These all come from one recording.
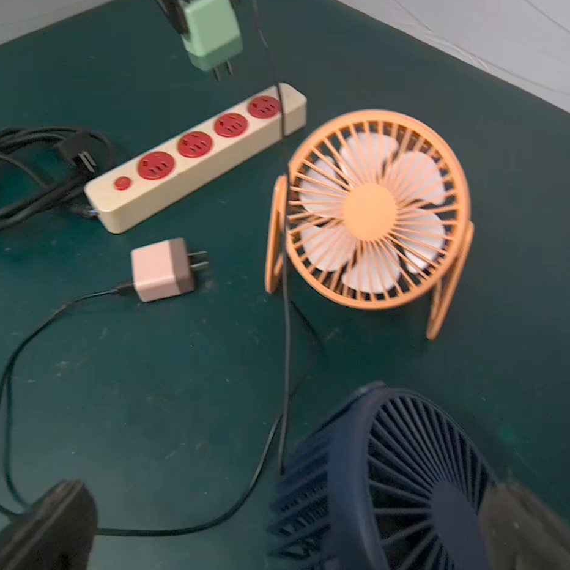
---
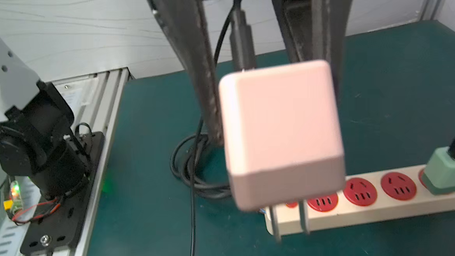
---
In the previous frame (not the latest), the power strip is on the left.
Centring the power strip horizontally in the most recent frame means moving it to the left.
